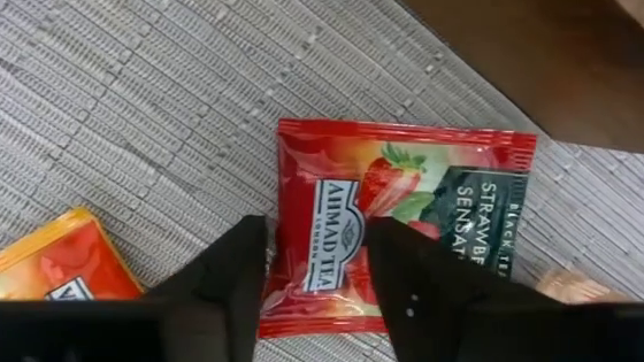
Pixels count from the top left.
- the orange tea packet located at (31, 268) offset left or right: Left by 3.0 inches
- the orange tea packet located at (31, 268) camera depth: 3.9 inches
